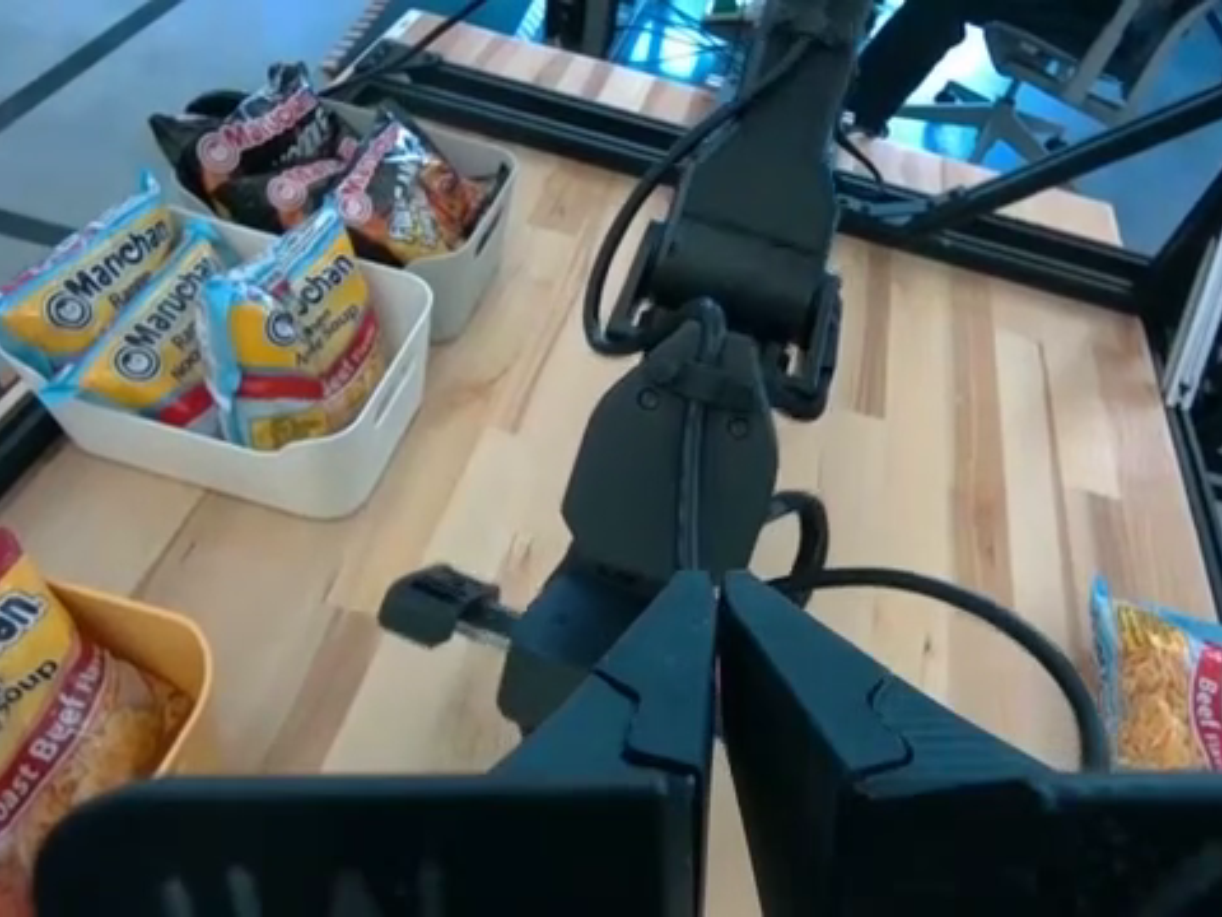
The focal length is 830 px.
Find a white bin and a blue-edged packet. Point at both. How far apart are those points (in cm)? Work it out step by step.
White bin: at (314, 480), depth ≈ 44.3 cm
Blue-edged packet: at (49, 309), depth ≈ 41.6 cm
Offset in the image plane ≈ 15.3 cm
Depth offset = 44.3 − 41.6 = 2.7 cm
Straight-line distance = √(offset in the image plane² + depth offset²) = √(15.3² + 2.7²) = 15.5 cm
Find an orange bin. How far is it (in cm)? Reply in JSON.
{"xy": [138, 632], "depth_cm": 35.4}
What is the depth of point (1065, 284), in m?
0.73
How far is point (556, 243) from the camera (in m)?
0.67
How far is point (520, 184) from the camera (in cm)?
70.9
